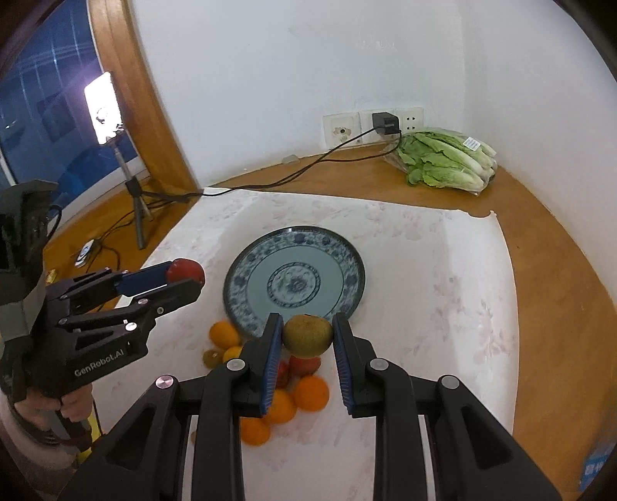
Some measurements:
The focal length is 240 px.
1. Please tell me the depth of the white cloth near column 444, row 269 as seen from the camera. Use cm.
Approx. 27.0 cm.
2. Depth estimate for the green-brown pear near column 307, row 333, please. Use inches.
Approx. 4.3 in.
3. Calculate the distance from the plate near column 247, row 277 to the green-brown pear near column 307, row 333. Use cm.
Approx. 21.8 cm.
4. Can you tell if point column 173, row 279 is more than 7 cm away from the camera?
Yes.
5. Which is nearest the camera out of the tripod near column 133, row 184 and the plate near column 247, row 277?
The plate.
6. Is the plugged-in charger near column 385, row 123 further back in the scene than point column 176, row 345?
Yes.
